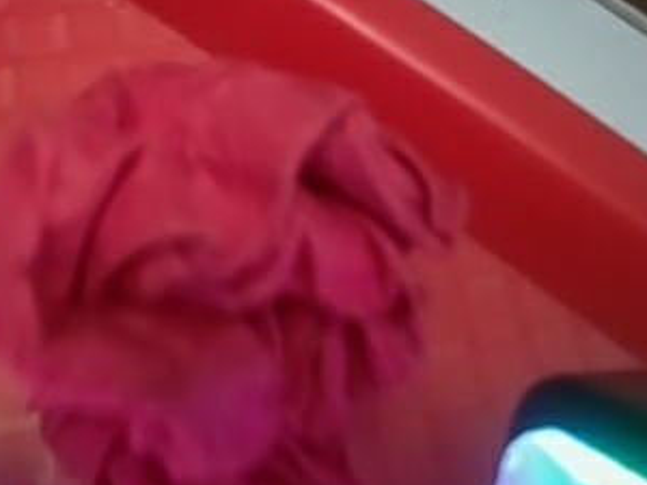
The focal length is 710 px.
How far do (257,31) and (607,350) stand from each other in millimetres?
68

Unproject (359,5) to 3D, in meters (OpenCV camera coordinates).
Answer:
(0.005, -0.031, 0.093)

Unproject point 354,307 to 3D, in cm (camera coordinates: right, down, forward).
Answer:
(0.3, 0.6, 6.2)

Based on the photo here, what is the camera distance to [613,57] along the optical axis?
13.0cm

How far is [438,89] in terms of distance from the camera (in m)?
0.09

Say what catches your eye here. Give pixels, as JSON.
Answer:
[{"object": "crumpled ball", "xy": [210, 296]}]

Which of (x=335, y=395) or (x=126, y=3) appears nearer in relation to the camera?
(x=335, y=395)

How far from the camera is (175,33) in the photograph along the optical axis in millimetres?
105

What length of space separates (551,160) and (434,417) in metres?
0.04

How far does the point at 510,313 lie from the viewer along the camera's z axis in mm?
105

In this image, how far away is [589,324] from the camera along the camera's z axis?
4.22 inches

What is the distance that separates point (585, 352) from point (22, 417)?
3.07 inches

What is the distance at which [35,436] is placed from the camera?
8.5 cm

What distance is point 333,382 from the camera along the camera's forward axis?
0.07m

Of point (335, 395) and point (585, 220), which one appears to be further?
point (585, 220)

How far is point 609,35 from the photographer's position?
13.1 centimetres
